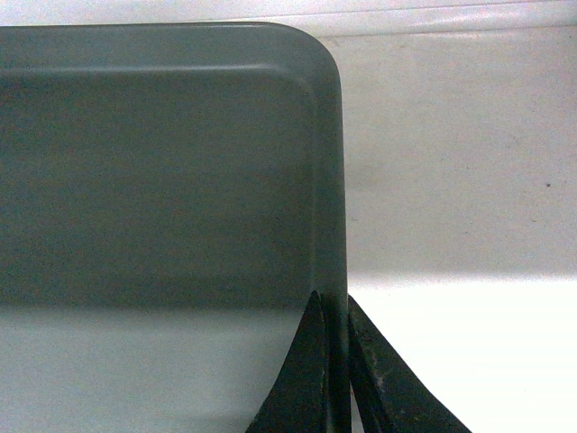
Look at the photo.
**Question:** camera to the tray at pixel <163, 180> distance pls
Reply in plain English.
**Answer:** Roughly 129 mm from the viewpoint.

**Question:** Checking: how far is the spot at pixel <463, 336> from the spot at pixel <105, 277>? Reply in plain English.
**Answer:** Approximately 157 mm.

**Question:** please estimate depth for the spot at pixel <211, 236>
Reply in plain English.
**Answer:** Roughly 117 mm.

**Question:** please estimate depth for the spot at pixel <521, 308>
Reply in plain English.
**Answer:** 176 mm or so.

**Question:** how far between the tray at pixel <163, 180> and the spot at pixel <92, 231>
Reply in plain English.
**Answer:** It comes to 29 mm.

